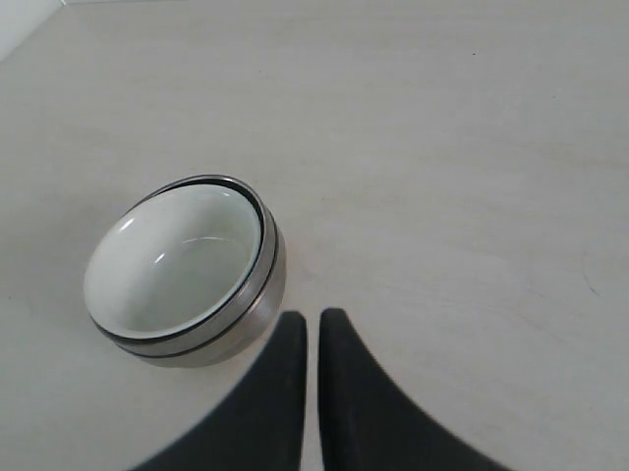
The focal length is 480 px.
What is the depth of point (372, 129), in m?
0.47
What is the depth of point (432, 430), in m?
0.07
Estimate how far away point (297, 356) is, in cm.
9.1
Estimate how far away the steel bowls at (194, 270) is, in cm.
30.9
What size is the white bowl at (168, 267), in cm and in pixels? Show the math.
Real size ≈ 13.1 cm
Opposite edges: (114, 341), (269, 210)
Apparent size = sqrt((269 - 114)^2 + (341 - 210)^2) = 203 px
